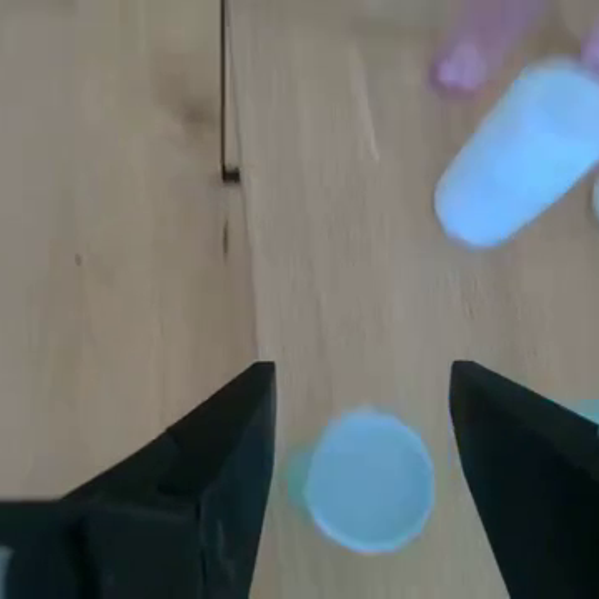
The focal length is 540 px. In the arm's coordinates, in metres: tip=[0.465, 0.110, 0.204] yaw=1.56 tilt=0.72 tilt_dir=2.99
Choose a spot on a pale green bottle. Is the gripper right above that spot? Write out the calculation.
Pale green bottle: pixel (361, 480)
Where the gripper would land: (322, 428)
Error right in the picture ≈ -0.001 m
Error up in the picture ≈ -0.017 m
Picture right, in the arm's axes = (cos(yaw), sin(yaw)) = (cos(1.56), sin(1.56)) = (0.011, 1.000)
Picture up, in the arm's axes = (-sin(yaw), cos(yaw)) = (-1.000, 0.011)
Move = error right × picture right + error up × picture up = -0.001 × (0.011, 1.000) + (-0.017) × (-1.000, 0.011) = (0.017, -0.001) m
New position = tip + move = (0.465, 0.110) + (0.017, -0.001) = (0.482, 0.109) m
Distance to move = √(0.017² + (-0.001)²) = 0.017 m
Lined up (within 0.02 m)? 0.017 < 0.02, so yes
